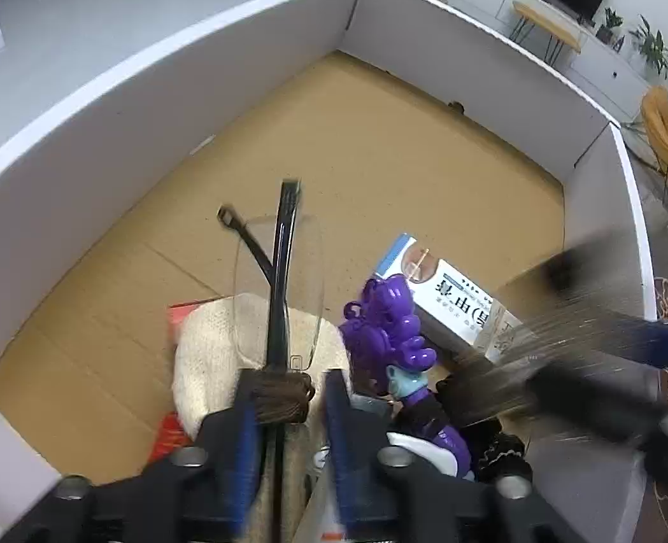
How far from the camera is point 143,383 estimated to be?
0.196m

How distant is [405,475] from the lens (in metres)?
0.074

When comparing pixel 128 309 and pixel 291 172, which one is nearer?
pixel 128 309

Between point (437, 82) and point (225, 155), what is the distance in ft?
0.858

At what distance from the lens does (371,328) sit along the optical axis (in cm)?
19.9

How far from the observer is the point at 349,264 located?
0.270m

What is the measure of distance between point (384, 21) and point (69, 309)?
40.8 centimetres

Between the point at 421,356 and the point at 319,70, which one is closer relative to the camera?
the point at 421,356

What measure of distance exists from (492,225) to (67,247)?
1.080 feet

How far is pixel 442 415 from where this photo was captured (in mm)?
183

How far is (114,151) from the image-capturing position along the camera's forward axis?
18.8 centimetres

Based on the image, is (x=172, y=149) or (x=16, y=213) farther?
(x=172, y=149)

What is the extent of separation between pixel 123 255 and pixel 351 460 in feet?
0.684

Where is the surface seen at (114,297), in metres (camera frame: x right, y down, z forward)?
(-0.134, 0.016, 0.214)

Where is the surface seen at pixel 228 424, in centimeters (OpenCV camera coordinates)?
(-2.6, 3.9, 9.2)

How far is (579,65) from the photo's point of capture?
2155 millimetres

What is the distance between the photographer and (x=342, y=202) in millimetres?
294

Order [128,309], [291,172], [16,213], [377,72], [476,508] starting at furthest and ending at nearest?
[377,72]
[291,172]
[128,309]
[16,213]
[476,508]

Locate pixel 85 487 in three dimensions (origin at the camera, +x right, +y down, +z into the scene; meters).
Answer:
(-0.052, 0.047, 0.062)

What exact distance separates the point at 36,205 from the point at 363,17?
15.04 inches

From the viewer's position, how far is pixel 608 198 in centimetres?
30.1

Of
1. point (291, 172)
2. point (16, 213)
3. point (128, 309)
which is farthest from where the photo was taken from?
point (291, 172)

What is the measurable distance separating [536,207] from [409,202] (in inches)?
6.27
